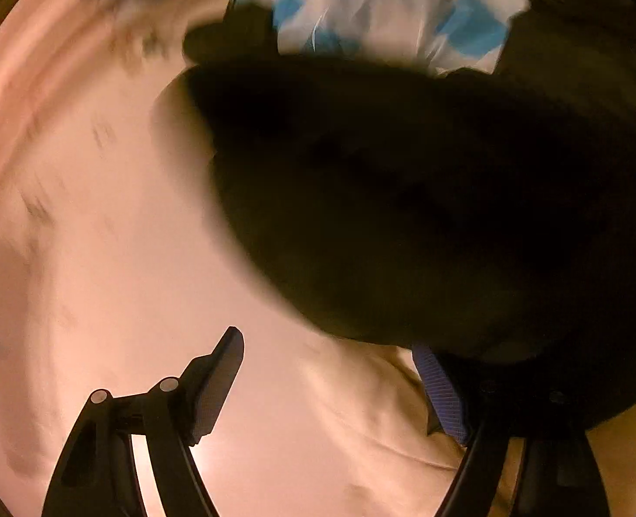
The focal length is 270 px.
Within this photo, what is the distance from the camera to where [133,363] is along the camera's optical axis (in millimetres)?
464

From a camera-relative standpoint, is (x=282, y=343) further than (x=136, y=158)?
No

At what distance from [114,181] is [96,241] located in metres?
0.216

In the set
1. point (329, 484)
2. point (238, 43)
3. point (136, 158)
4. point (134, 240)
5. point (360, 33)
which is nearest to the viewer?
point (360, 33)

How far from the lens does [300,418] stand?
370 millimetres

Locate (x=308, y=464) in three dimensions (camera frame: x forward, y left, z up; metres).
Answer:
(0.341, 0.018, -0.331)

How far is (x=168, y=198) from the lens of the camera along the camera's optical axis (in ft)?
1.921

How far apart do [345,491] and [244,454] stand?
0.183m

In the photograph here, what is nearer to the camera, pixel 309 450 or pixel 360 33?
pixel 360 33

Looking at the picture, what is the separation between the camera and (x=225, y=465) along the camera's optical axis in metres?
0.360

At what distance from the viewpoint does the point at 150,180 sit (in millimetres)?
630

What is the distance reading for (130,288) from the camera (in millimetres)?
526

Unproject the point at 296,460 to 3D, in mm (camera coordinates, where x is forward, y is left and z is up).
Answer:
(346, 38, -327)

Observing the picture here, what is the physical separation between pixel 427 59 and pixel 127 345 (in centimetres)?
70.7

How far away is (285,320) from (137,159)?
727 millimetres

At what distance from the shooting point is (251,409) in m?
0.390

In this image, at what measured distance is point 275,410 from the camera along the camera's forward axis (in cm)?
38.2

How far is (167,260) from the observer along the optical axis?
0.522m

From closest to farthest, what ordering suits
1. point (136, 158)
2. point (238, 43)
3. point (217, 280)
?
1. point (238, 43)
2. point (217, 280)
3. point (136, 158)

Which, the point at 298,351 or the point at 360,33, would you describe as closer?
the point at 360,33

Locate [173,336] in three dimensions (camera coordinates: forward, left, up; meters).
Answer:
(0.463, 0.286, -0.152)

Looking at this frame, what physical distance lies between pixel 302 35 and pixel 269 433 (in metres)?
0.532

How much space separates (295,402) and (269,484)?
0.576 ft
